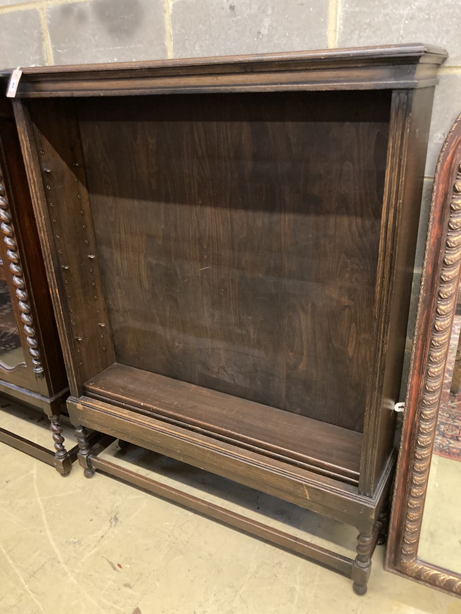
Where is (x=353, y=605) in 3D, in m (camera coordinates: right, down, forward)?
(0.34, 0.82, 1.31)

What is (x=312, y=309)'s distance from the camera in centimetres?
135

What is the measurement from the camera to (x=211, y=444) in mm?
1422

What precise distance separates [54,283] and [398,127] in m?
1.10

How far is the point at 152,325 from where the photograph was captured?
1.68m

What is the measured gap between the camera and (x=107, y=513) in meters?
1.63

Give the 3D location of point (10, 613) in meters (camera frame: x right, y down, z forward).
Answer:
(-0.61, 0.85, 1.32)

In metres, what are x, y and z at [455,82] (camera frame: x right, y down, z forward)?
(0.51, -0.51, 1.07)

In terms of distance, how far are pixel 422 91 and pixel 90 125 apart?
0.99 metres

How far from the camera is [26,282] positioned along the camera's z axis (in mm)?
1564

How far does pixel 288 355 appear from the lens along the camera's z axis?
144 cm

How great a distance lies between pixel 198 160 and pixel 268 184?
23cm

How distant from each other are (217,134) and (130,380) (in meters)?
0.90

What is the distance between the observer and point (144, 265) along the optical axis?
5.23 ft

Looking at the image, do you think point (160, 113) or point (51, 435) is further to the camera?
point (51, 435)

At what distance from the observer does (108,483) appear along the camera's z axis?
1757 mm

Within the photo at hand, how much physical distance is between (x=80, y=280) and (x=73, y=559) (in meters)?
0.88

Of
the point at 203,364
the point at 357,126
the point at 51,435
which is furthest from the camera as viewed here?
the point at 51,435

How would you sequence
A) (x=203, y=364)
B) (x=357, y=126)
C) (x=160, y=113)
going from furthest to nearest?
(x=203, y=364)
(x=160, y=113)
(x=357, y=126)

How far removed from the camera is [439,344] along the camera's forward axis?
1124mm

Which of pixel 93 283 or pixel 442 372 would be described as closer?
pixel 442 372

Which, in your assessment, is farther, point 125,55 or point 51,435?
point 51,435

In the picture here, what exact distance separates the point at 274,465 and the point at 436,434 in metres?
0.44
